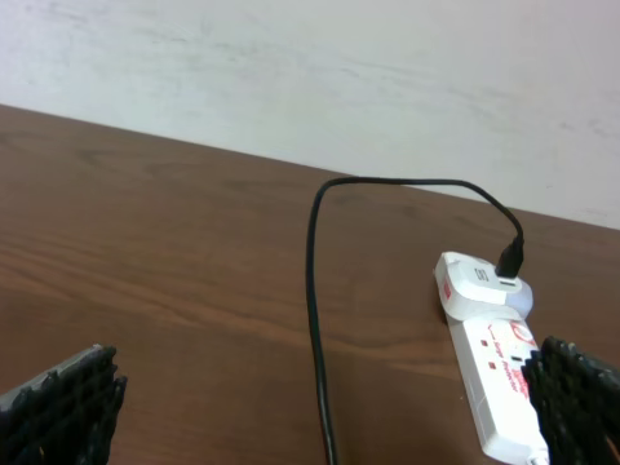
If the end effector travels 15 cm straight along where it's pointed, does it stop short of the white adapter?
Yes
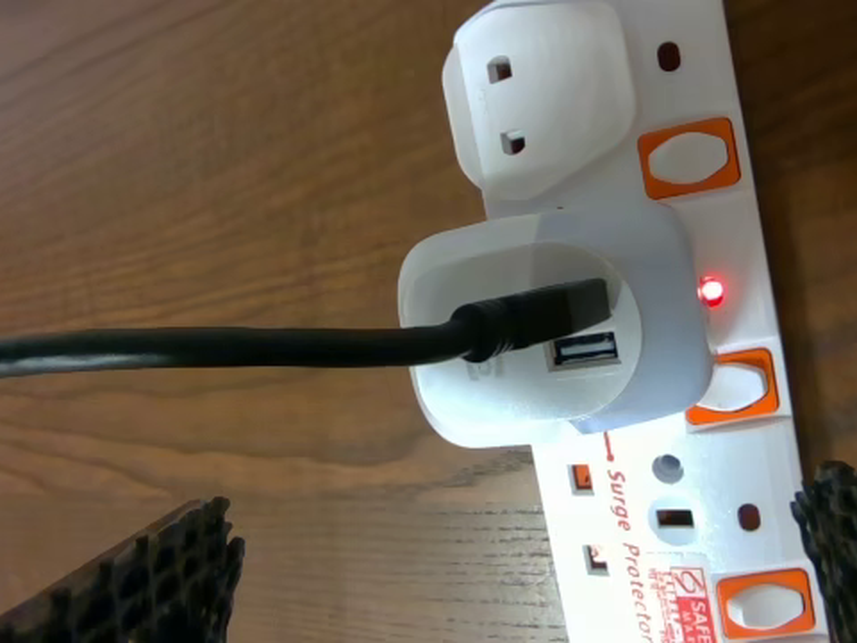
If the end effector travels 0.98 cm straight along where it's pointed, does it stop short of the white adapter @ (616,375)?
Yes
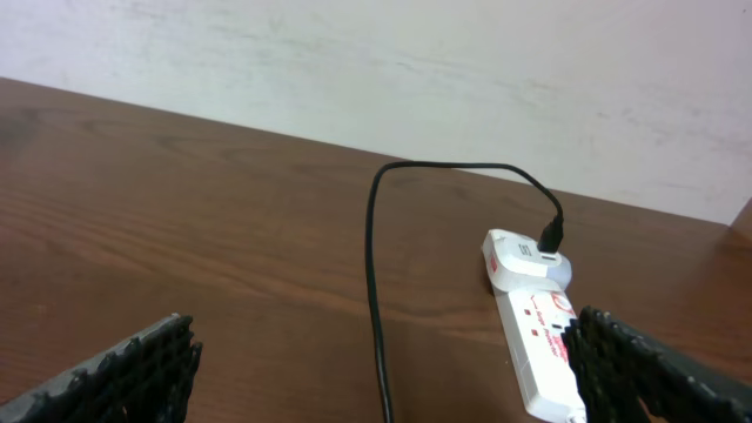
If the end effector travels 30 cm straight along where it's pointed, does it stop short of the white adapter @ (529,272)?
No
